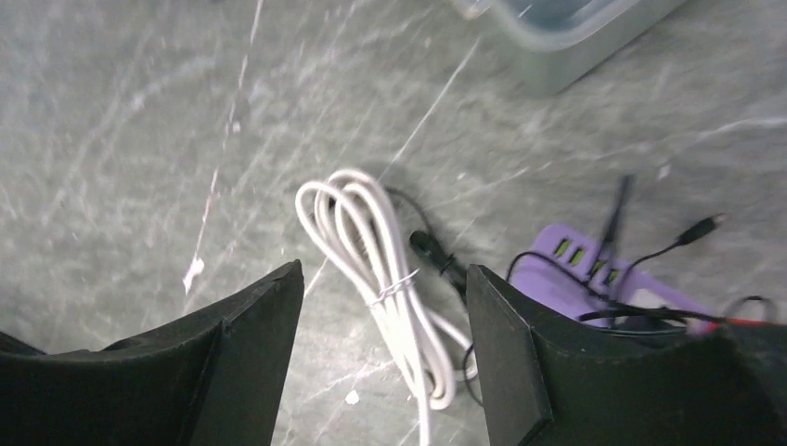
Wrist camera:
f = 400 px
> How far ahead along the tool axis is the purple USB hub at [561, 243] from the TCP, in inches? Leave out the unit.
2.4
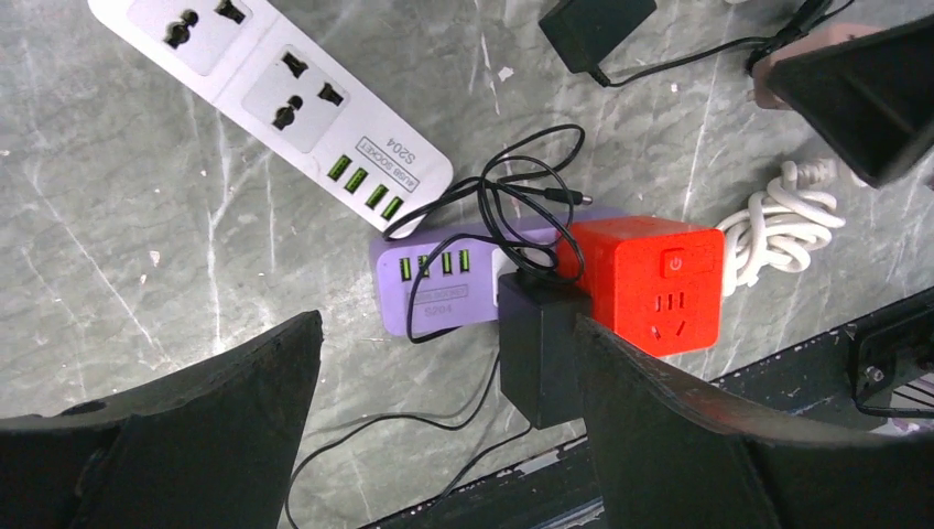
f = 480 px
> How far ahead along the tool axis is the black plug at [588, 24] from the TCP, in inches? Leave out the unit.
6.6
